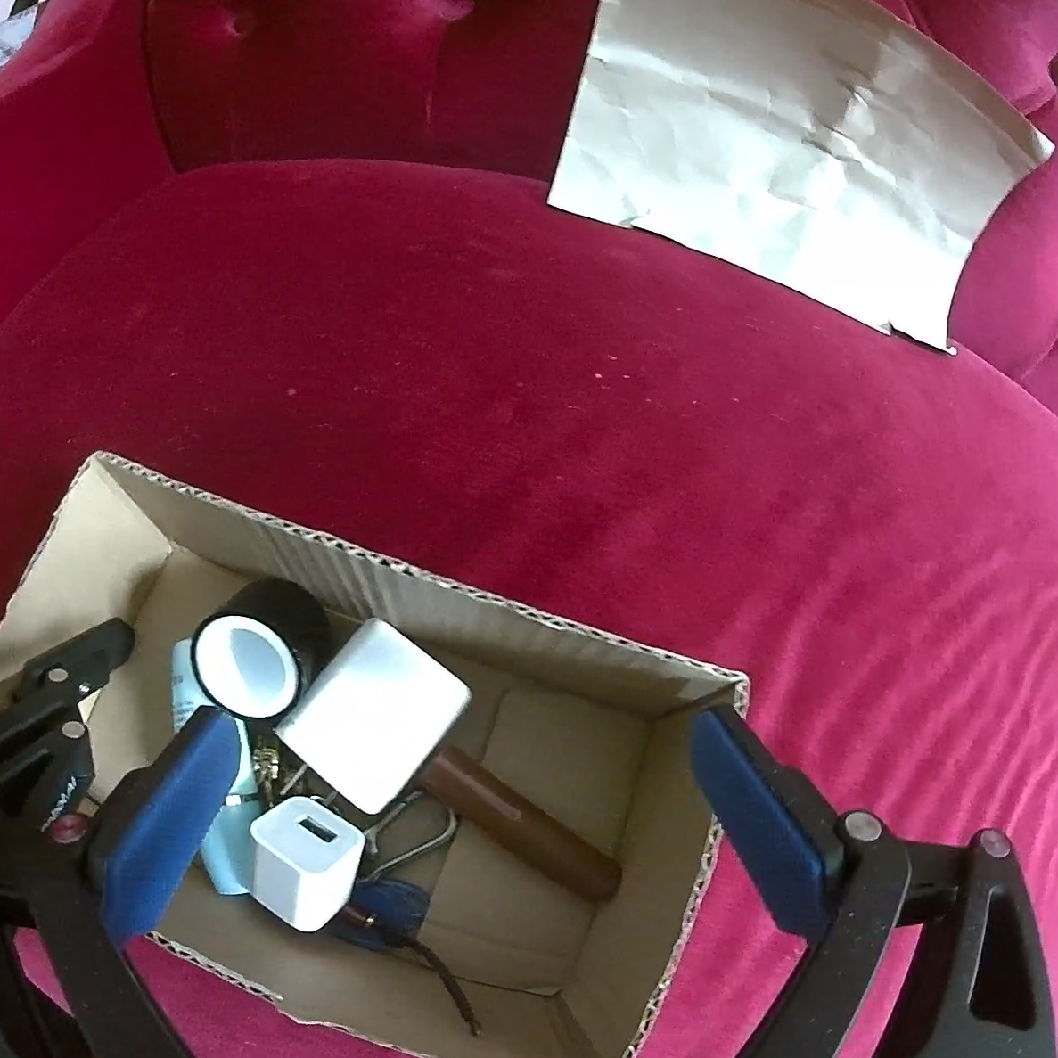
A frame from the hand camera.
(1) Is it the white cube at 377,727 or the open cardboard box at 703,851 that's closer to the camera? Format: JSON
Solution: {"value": "open cardboard box"}
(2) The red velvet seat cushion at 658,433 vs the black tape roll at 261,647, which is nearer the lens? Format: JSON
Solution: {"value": "black tape roll"}
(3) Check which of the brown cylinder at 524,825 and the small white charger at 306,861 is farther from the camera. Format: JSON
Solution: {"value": "brown cylinder"}
